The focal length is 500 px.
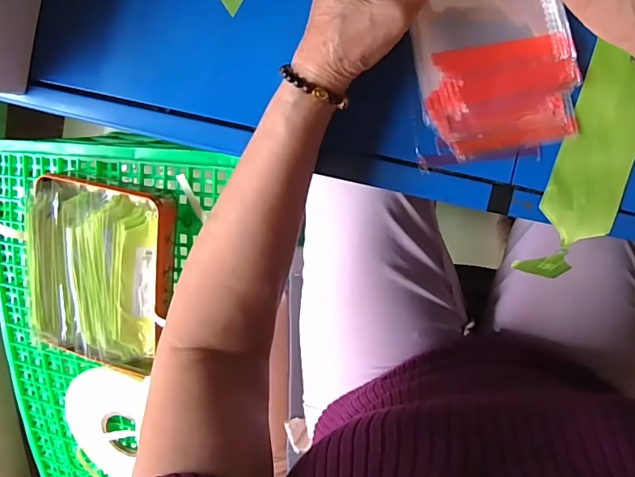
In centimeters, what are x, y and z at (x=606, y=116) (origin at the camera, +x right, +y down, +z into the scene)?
(21.4, -8.7, 31.8)

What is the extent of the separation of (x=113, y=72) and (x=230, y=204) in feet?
0.545

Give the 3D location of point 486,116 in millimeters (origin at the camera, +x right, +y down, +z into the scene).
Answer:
(119, -85, 330)

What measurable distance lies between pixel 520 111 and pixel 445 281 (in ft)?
0.712

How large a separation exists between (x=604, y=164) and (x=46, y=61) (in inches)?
18.29

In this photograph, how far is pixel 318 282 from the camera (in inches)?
19.55

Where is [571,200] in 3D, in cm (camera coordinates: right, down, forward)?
(18.8, -2.5, 33.7)

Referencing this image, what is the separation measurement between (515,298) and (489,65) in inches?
10.71

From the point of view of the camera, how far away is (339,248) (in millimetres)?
469

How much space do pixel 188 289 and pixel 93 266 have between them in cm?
35.9

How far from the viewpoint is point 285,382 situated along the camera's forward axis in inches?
21.99

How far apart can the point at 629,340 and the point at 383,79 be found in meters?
0.377

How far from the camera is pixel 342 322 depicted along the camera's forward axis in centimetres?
47.1

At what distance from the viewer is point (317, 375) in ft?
1.674

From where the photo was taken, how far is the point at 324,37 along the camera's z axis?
27.4cm

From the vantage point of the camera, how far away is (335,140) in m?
0.356

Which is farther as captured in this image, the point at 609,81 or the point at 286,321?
the point at 286,321

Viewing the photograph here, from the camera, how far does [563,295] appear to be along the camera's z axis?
450 millimetres

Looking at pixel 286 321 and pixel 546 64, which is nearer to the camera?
pixel 546 64

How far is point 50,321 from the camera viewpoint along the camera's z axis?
60.4 centimetres
